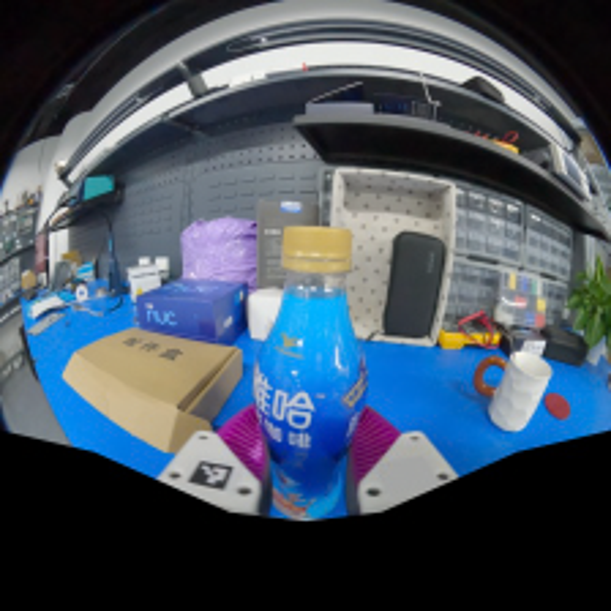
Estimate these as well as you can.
(1) the blue box near (192,309) vs the yellowish cap near (317,255), which is further away
Solution: blue box
(2) Please estimate how far the brown cardboard box near (151,383) lies from the blue box near (192,309). Use inches. Leave out the unit.
Solution: 7.3
(3) What is the depth value of the blue tabletop near (410,369), in inches? Leave out the unit.
Solution: 15.0
(4) will need to grip the yellowish cap near (317,255), how wide is it
Use inches. Leave out the unit.
Solution: 0.6
(5) Can you see whether the blue bottle near (312,383) or the brown cardboard box near (151,383) is farther from the camera?
Solution: brown cardboard box
